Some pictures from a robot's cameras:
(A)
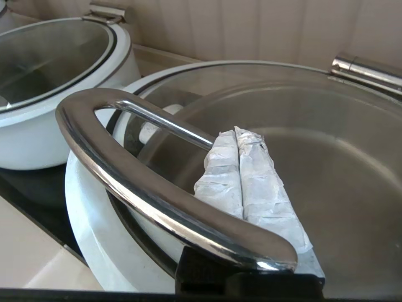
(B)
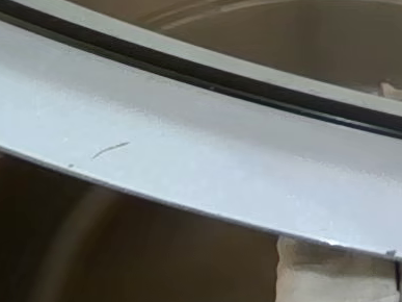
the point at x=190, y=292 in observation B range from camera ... 37.3 cm.
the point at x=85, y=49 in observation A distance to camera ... 54.6 cm.
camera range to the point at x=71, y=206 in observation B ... 38.8 cm.
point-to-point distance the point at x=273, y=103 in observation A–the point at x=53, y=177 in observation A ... 35.5 cm.
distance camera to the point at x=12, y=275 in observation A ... 33.6 cm.
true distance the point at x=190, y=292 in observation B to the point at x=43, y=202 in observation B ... 9.1 cm.
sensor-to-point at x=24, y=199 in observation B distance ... 35.7 cm.
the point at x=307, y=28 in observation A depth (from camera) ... 41.6 cm.
